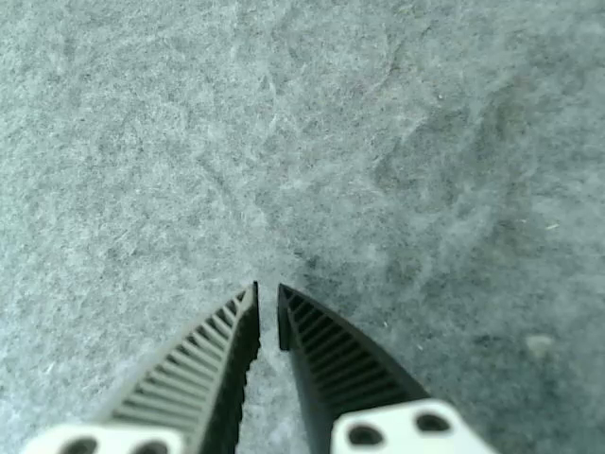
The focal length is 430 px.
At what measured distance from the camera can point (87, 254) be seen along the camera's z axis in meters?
0.18

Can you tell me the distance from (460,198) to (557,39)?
0.07 m

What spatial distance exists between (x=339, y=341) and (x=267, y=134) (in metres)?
0.09

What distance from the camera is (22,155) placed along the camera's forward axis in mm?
192

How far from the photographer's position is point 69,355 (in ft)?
0.55

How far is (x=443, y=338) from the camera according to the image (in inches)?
5.53

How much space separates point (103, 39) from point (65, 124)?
1.68 inches

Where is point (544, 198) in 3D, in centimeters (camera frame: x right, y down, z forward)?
(8.1, -1.1, 14.3)

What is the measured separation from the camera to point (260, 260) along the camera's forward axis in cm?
15.9

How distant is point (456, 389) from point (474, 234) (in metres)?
0.05

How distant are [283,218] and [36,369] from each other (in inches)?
4.49

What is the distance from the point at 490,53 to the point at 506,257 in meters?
0.07

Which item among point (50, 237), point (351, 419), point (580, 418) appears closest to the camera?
point (351, 419)

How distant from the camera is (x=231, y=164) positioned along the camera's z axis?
17.0cm

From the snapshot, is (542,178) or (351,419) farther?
(542,178)

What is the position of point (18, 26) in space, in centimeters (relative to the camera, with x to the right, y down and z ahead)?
(-13.7, -9.9, 20.6)

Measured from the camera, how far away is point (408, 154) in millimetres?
155

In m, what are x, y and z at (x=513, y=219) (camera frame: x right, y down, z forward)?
(0.071, -0.004, 0.143)

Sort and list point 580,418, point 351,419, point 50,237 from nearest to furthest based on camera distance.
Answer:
point 351,419
point 580,418
point 50,237

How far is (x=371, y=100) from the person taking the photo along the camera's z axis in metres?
0.16

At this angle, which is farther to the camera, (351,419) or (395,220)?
(395,220)

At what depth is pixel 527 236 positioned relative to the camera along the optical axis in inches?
5.57
